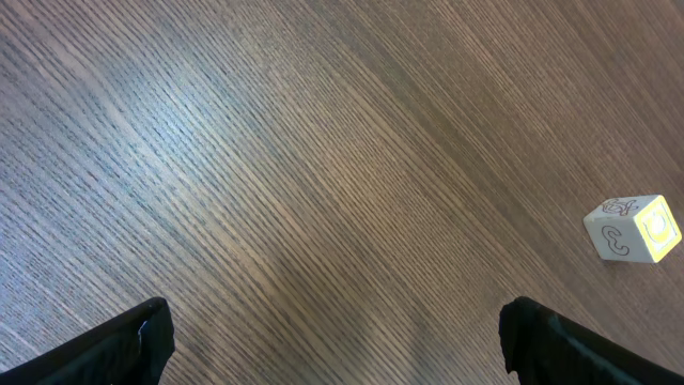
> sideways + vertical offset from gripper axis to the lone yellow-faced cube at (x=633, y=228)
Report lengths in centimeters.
16.5 to the right, then 3.1 down
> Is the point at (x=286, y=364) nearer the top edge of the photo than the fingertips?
no
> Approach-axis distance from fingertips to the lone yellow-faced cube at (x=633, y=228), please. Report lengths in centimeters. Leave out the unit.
9.6
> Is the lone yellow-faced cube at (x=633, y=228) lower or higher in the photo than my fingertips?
higher
